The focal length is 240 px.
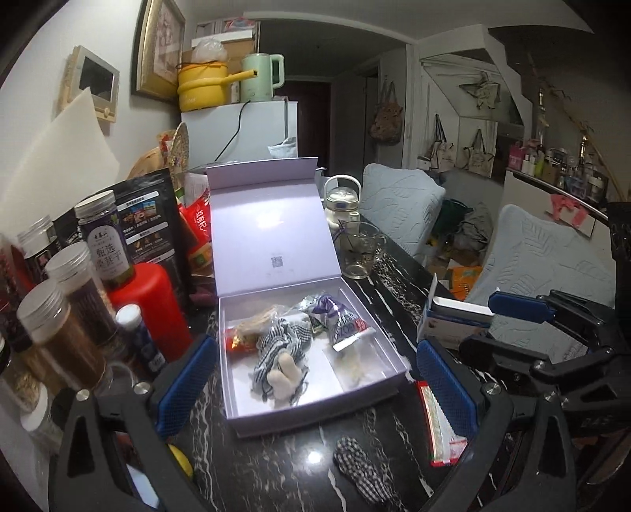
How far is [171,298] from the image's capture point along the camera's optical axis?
0.29 m

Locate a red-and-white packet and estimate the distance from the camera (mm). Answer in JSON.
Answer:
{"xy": [438, 423], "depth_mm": 233}

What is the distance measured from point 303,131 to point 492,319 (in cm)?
386.2

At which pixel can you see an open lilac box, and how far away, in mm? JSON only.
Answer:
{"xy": [252, 422], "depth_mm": 221}

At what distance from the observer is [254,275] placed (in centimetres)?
40.6

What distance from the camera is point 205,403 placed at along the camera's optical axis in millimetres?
270

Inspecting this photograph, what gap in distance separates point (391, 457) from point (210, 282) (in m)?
0.41

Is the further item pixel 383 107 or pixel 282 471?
pixel 383 107

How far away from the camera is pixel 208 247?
0.41m

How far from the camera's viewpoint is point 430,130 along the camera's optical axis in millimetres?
1694

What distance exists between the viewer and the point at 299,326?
352 millimetres

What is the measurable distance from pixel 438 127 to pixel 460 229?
3.075ft

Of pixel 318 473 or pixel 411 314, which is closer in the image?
pixel 318 473

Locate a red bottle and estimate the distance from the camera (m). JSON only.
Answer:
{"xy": [150, 311], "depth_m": 0.251}

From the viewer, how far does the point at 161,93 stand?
591 millimetres

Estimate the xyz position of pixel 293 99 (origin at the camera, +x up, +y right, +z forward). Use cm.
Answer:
(260.5, -32.7, 311.4)

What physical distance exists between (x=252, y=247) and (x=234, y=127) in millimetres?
736

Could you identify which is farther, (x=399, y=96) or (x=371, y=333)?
(x=399, y=96)

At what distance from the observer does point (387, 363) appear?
0.30m

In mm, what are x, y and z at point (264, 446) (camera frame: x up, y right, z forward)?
(-216, -60, 228)

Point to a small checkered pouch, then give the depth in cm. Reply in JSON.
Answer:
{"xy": [361, 469], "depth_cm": 18.6}

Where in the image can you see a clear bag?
[355,364]

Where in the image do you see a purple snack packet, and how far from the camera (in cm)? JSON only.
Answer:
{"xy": [339, 323], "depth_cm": 33.8}
